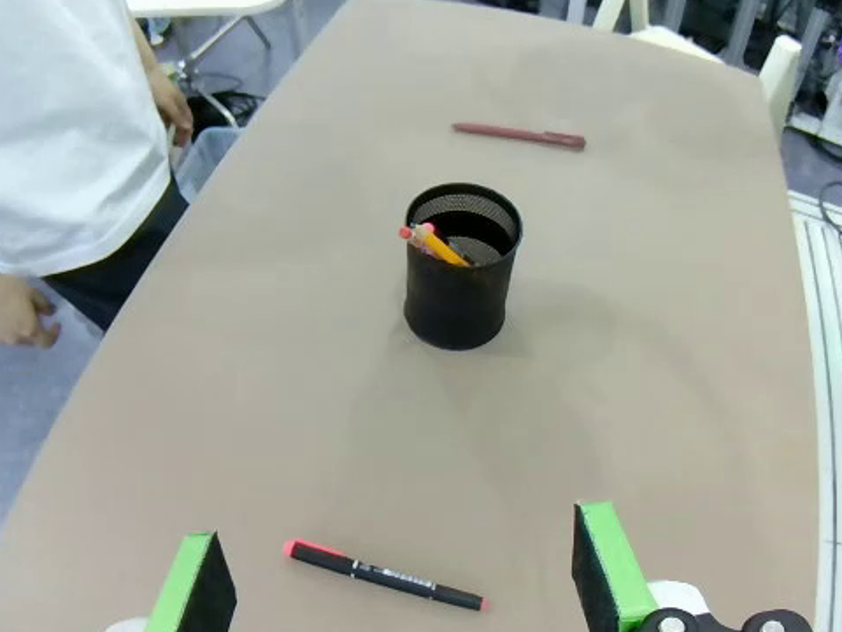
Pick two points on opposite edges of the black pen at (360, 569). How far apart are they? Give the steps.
True span: about 13.5 cm
Opposite edges: (286, 546), (483, 608)
Apparent span = sqrt((483 - 286)^2 + (608 - 546)^2) = 207 px
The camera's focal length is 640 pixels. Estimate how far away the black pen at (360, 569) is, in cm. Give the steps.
Depth = focal length * true span / apparent span = 640 * 13.5 / 207 = 41.7 cm
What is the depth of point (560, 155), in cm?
62.2
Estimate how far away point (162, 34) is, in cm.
274.1
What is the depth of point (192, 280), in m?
0.544
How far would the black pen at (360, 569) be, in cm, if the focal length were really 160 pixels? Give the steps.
Depth = focal length * true span / apparent span = 160 * 13.5 / 207 = 10.4 cm
